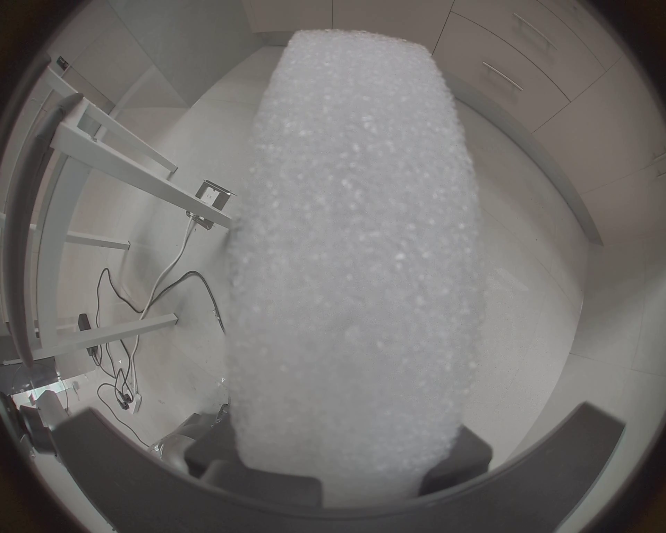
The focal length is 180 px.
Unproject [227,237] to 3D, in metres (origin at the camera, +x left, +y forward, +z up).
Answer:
(0.274, 0.423, 0.077)

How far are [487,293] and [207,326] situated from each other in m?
0.779

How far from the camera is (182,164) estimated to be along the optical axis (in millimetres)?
443

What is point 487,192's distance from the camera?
430 millimetres

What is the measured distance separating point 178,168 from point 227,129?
213 mm

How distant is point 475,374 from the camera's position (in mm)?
395

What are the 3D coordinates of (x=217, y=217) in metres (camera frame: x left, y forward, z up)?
(0.244, 0.333, 0.104)

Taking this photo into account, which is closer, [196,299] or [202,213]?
[202,213]

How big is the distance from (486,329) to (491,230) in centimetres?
29.0

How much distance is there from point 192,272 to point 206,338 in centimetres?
18.4

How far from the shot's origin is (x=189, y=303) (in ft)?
1.351

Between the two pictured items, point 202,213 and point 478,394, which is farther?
point 478,394

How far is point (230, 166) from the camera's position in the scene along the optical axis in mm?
439

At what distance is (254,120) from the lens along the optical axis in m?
0.450

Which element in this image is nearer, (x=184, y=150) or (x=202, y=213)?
(x=202, y=213)

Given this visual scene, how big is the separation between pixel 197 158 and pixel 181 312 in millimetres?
485

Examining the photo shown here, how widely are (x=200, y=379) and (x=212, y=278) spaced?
308 mm

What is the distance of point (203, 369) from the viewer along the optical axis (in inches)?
15.84

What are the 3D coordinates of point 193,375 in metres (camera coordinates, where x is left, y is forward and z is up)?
(0.415, 0.400, -0.323)

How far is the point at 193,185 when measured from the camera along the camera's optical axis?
0.436 m

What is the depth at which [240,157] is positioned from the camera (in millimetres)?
441
